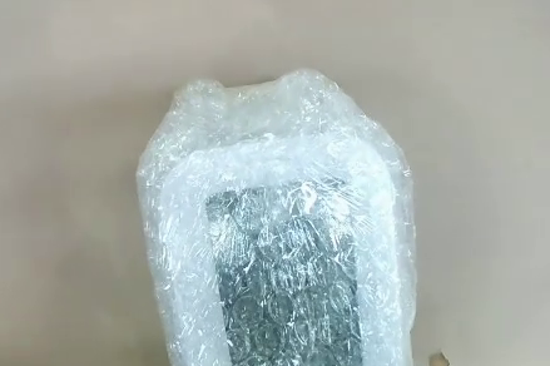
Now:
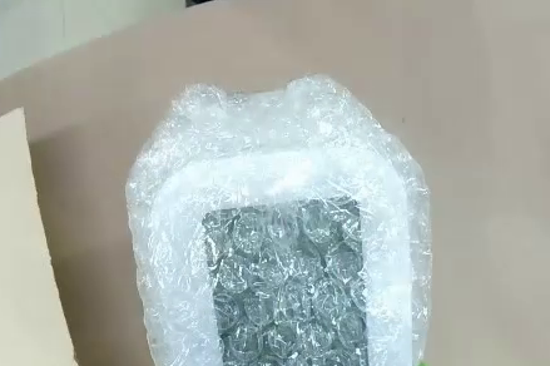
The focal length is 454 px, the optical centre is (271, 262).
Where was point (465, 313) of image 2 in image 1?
out of view
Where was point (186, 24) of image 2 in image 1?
out of view
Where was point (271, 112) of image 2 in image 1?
moved
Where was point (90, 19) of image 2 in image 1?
out of view
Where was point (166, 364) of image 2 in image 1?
moved
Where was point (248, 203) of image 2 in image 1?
moved
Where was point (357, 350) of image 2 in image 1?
moved
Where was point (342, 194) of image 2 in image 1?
moved
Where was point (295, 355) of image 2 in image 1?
moved
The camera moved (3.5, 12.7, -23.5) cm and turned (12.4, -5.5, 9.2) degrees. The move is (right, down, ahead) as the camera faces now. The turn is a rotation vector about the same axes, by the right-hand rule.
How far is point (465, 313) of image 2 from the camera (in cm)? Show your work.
Match in image 1: out of view, so can't triangulate
Depth by eye: about 40.7 cm
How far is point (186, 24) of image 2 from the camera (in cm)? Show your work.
Match in image 1: out of view, so can't triangulate
Depth by eye: about 41.5 cm
